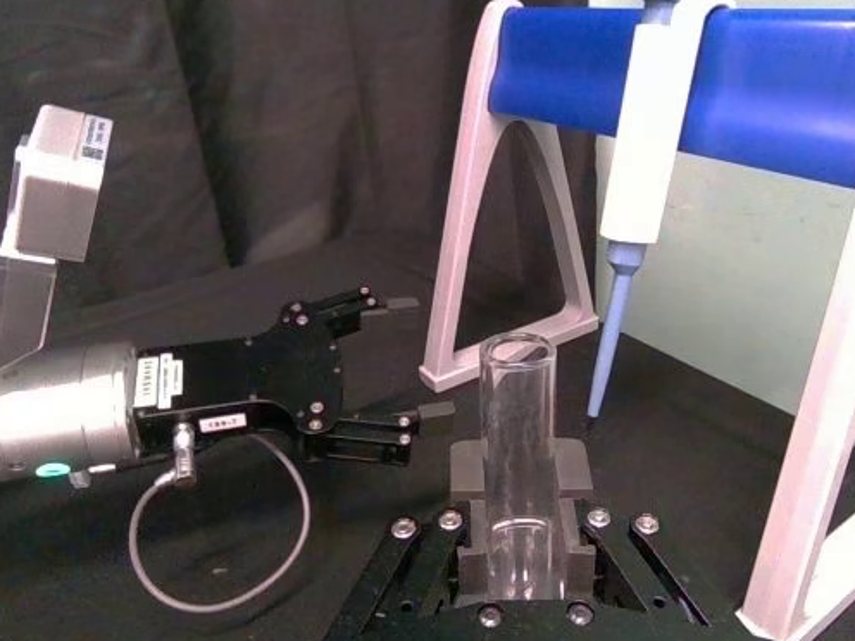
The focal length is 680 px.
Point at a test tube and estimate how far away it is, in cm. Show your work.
Position in the image: (507, 440)
Opposite edges: (484, 467), (553, 465)
Size in the image = sqrt((553 - 484)**2 + (467 - 465)**2) = 69 px
Real size ~ 1.5 cm
Depth = focal length * real size / size in the image = 680 * 1.5 / 69 = 14.8 cm
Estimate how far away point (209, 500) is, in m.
0.42
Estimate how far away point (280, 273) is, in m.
0.74
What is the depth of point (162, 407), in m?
0.31
